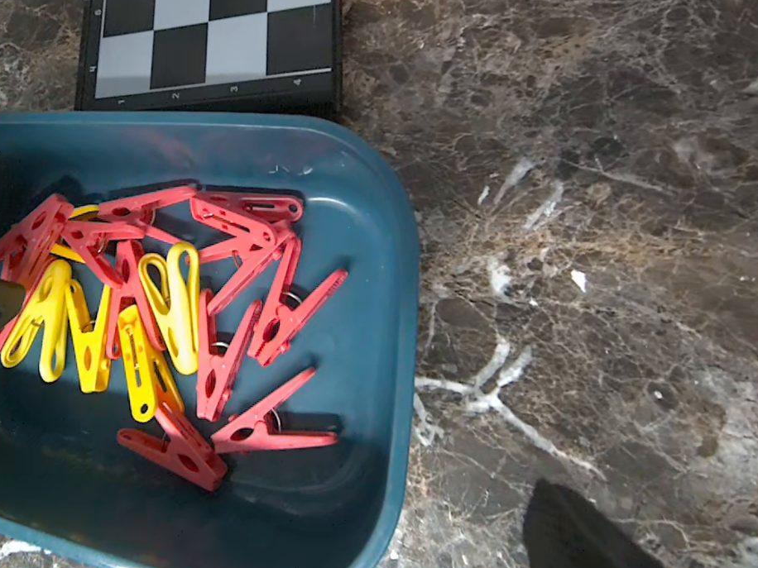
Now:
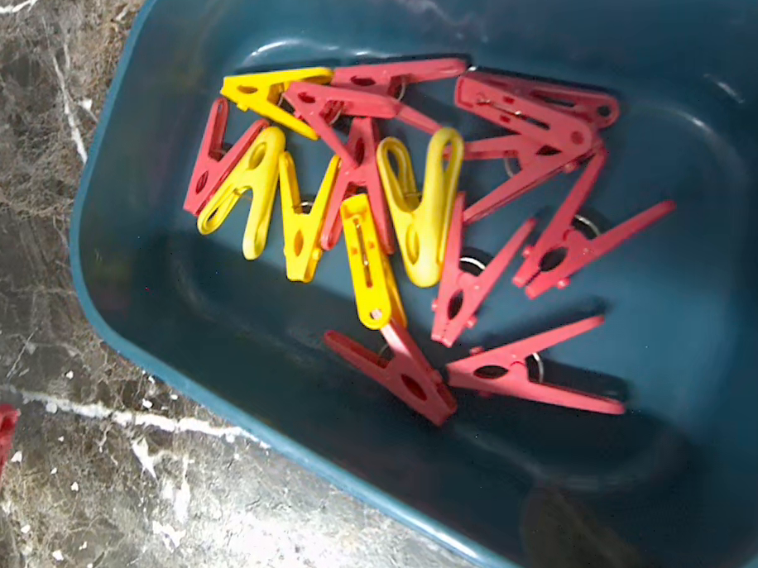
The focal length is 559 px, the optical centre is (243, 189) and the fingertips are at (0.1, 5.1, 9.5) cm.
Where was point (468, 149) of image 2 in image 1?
[201, 255]
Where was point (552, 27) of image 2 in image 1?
[243, 154]
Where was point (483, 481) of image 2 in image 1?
[251, 528]
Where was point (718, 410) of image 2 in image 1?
[389, 420]
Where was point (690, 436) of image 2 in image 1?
[379, 445]
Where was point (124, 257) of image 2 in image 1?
out of view
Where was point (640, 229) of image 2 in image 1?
[325, 294]
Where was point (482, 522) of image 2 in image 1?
[249, 567]
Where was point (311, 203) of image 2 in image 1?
[95, 321]
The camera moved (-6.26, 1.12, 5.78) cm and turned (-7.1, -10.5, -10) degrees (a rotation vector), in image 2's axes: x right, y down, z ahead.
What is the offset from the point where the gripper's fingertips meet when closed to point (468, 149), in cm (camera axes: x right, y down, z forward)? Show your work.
Same point in image 1: (201, 255)
Lens distortion: small
Corrected for the turn = (201, 255) rotated by (7.1, 10.5, 10) degrees = (299, 186)
Shift in x = 299 − 468 = -169 px
Pixels from centre = 299 − 243 = 56 px
Depth = (focal length × move right − pixels from centre × move ahead) / shift = (559 × (-6.26) − 56 × 5.78) / (-169) = (-3499.34 − 323.68) / (-169) = -3823.02 / (-169) = 22.6 cm
Right of the camera = (x − centre x) × depth / focal length = (468 − 243) × 22.6 / 559 = 9.1 cm
Down from the camera = (y − centre y) × depth / focal length = (149 − 189) × 22.6 / 559 = -1.6 cm
Offset = (right, down, depth) − fingertips = (9.1, -1.6, 22.6) − (0.1, 5.1, 9.5) = (9.0, -6.7, 13.1) cm
Between the fingers? no
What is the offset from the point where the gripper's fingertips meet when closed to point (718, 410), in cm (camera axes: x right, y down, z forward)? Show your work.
Same point in image 1: (389, 420)
Lens distortion: small
Corrected for the turn = (389, 420) rotated by (7.1, 10.5, 10) degrees = (457, 384)
Shift in x = 457 − 718 = -261 px
Pixels from centre = 457 − 243 = 214 px
Depth = (focal length × move right − pixels from centre × move ahead) / shift = (559 × (-6.26) − 214 × 5.78) / (-261) = (-3499.34 − 1236.92) / (-261) = -4736.26 / (-261) = 18.1 cm
Right of the camera ≈ 15.4 cm
Down from the camera ≈ 6.7 cm
Offset = (right, down, depth) − fingertips = (15.4, 6.7, 18.1) − (0.1, 5.1, 9.5) = (15.3, 1.6, 8.6) cm
Between the fingers? no
